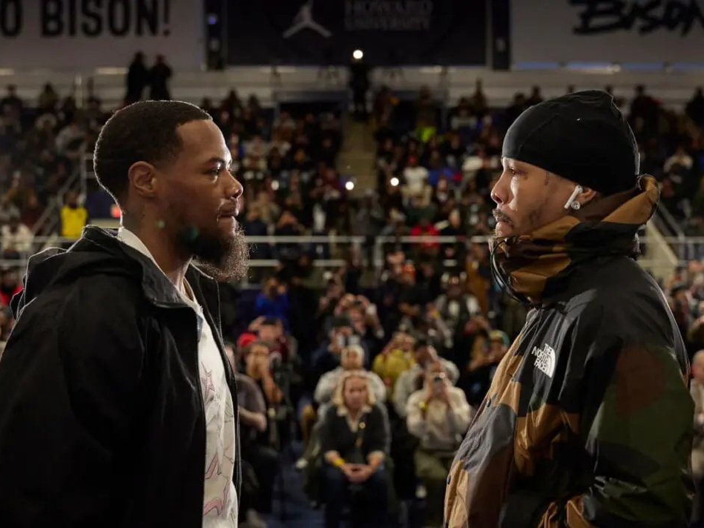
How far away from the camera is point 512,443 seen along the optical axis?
198 centimetres

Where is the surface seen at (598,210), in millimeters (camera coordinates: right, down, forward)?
(500, -108, 2026)

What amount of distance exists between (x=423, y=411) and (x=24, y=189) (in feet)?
29.5

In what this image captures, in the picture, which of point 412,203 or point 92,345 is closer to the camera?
point 92,345

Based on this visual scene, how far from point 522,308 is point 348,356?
337cm

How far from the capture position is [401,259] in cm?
1143

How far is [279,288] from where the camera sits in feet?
35.8

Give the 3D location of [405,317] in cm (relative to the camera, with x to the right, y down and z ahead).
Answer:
(56, 55, 1041)

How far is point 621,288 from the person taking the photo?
6.27ft

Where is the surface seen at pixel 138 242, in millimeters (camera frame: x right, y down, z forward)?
(-433, -44, 2031)

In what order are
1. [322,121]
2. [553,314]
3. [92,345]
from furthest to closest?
[322,121] → [553,314] → [92,345]

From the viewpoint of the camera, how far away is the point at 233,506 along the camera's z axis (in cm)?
205

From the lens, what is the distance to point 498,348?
27.9ft

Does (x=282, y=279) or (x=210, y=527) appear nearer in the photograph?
(x=210, y=527)

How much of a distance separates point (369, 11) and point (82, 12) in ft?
17.3

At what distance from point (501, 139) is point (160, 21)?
6650 mm

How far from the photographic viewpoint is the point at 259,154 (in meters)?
15.7

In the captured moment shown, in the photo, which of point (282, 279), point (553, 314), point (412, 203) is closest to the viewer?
point (553, 314)

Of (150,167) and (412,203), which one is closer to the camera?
(150,167)

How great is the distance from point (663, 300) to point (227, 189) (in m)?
0.90

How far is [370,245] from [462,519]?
10.2 m

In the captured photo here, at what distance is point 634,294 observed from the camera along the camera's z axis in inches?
74.8

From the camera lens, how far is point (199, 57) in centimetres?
1828
